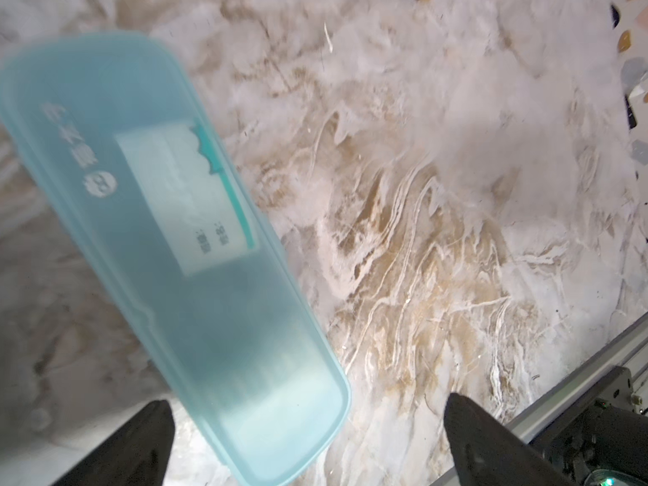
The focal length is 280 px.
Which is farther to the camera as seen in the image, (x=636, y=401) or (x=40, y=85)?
(x=636, y=401)

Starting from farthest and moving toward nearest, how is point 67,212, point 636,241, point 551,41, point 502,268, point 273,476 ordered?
point 636,241
point 551,41
point 502,268
point 273,476
point 67,212

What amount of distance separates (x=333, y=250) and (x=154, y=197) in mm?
103

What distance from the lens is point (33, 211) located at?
0.113 meters

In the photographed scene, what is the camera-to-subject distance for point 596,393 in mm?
310

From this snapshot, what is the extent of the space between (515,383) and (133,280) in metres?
0.315

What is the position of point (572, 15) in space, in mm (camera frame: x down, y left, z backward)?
(-254, -295, -363)

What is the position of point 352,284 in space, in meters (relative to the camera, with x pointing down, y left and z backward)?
(0.026, -0.018, -0.187)

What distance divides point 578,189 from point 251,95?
0.380m

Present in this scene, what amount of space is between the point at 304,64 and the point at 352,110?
0.136ft

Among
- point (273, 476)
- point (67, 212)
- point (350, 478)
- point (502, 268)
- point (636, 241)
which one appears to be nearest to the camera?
point (67, 212)

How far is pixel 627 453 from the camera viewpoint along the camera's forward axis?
0.908 ft

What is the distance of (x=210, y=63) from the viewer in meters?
0.155

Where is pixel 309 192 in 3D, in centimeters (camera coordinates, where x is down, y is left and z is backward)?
(-2.9, 1.0, -17.7)

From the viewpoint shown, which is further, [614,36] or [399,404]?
[614,36]

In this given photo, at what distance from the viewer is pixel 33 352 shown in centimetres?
10.9

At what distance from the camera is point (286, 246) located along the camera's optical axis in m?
0.167

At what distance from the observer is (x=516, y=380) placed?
267 mm

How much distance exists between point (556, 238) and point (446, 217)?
16.7 centimetres

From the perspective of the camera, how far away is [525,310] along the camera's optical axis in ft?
0.921

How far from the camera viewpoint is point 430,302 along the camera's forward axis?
0.222 metres

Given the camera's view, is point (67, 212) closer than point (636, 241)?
Yes

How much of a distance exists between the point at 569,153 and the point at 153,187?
1.379ft
